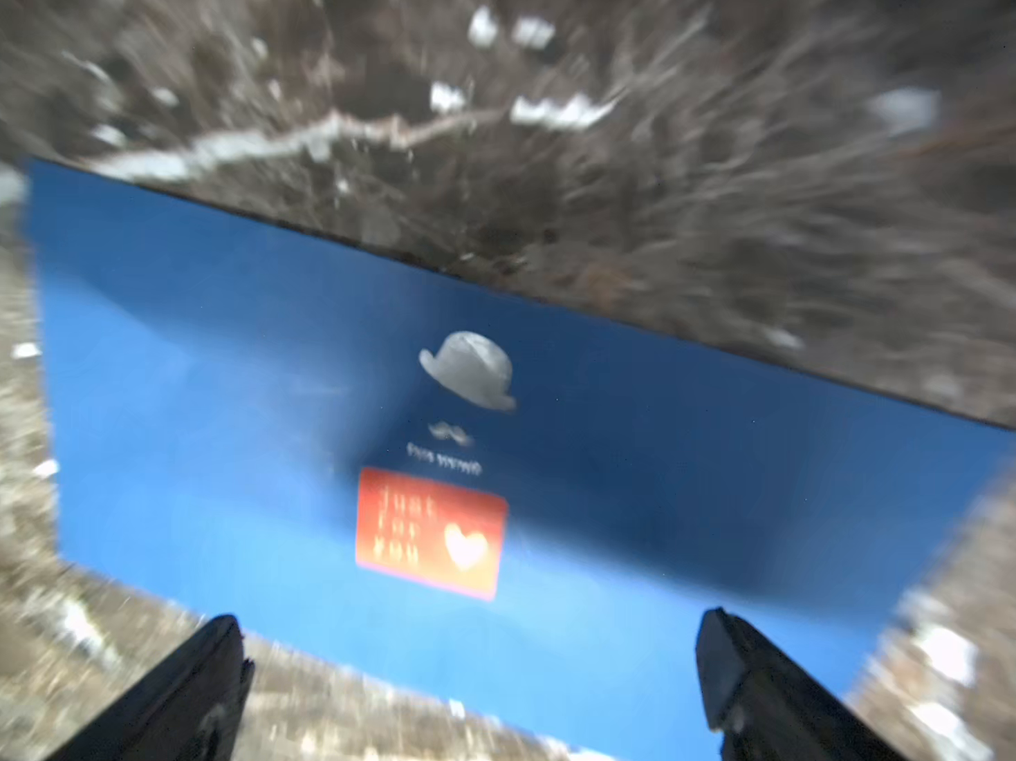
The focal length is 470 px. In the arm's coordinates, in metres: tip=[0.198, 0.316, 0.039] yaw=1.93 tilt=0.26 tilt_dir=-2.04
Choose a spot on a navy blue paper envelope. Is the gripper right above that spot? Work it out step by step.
Navy blue paper envelope: at (267, 369)
Spot straight below the gripper: (489, 555)
Error right in the picture ~ -0.054 m
Error up in the picture ~ 0.043 m
Picture right, in the arm's axes = (cos(yaw), sin(yaw)) = (cos(1.93), sin(1.93)) = (-0.352, 0.936)
Picture up, in the arm's axes = (-sin(yaw), cos(yaw)) = (-0.936, -0.352)
Move = error right * picture right + error up * picture up = -0.054 * (-0.352, 0.936) + 0.043 * (-0.936, -0.352) = (-0.021, -0.066) m
Goal = tip + move = (0.198, 0.316) + (-0.021, -0.066) = (0.177, 0.250) m
Distance to move = sqrt((-0.021)**2 + (-0.066)**2) = 0.069 m
Lined up (within 0.02 m)? 0.069 >= 0.02, so no
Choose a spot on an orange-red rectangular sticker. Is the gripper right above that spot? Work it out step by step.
Orange-red rectangular sticker: at (429, 524)
Spot straight below the gripper: (489, 555)
Error right in the picture ~ -0.016 m
Error up in the picture ~ 0.006 m
Picture right, in the arm's axes = (cos(yaw), sin(yaw)) = (cos(1.93), sin(1.93)) = (-0.352, 0.936)
Picture up, in the arm's axes = (-sin(yaw), cos(yaw)) = (-0.936, -0.352)
Move = error right * picture right + error up * picture up = -0.016 * (-0.352, 0.936) + 0.006 * (-0.936, -0.352) = (0.000, -0.017) m
Goal = tip + move = (0.198, 0.316) + (0.000, -0.017) = (0.198, 0.299) m
Distance to move = sqrt(0.000**2 + (-0.017)**2) = 0.017 m
Lined up (within 0.02 m)? 0.017 < 0.02, so yes
